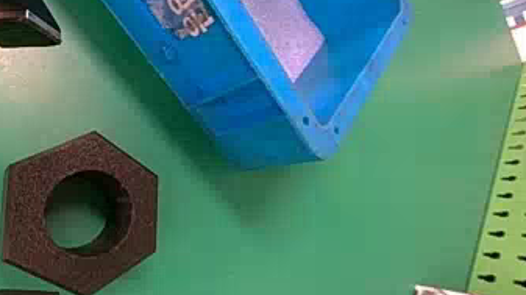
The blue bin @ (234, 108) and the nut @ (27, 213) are 153 mm apart.
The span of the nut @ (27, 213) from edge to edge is 84 mm.
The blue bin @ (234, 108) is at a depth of 255 mm.
